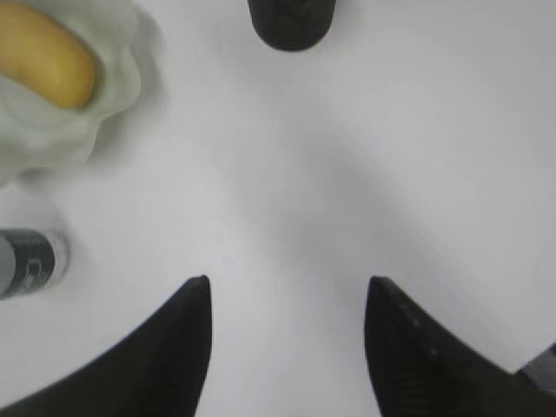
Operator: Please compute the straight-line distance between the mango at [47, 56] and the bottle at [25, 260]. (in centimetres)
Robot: About 16.7cm.
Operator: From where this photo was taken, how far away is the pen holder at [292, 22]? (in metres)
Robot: About 0.359m.
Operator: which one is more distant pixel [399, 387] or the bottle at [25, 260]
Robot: The bottle at [25, 260].
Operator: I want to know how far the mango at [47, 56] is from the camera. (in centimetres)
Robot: About 35.8cm.
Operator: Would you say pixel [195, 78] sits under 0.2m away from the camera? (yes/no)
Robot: No.
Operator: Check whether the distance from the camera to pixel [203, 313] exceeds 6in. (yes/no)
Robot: No.
